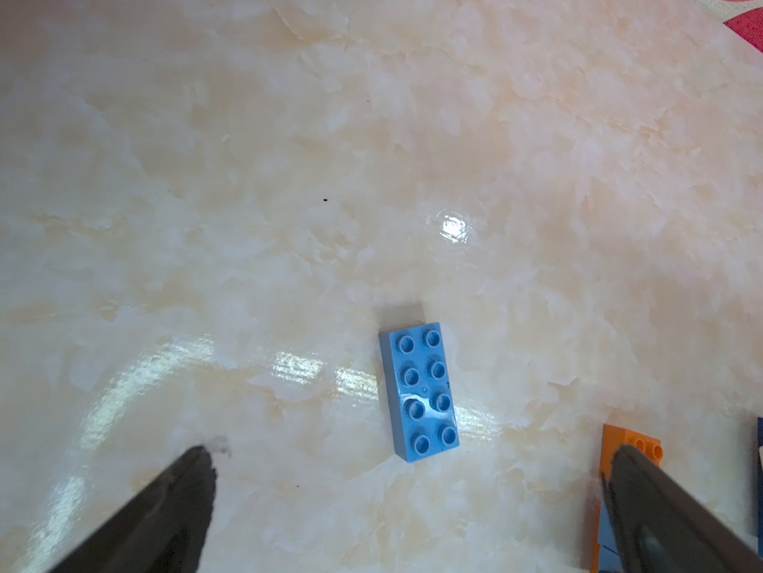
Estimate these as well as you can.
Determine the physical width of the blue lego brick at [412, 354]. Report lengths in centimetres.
3.4
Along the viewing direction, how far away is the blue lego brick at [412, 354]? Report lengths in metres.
0.230
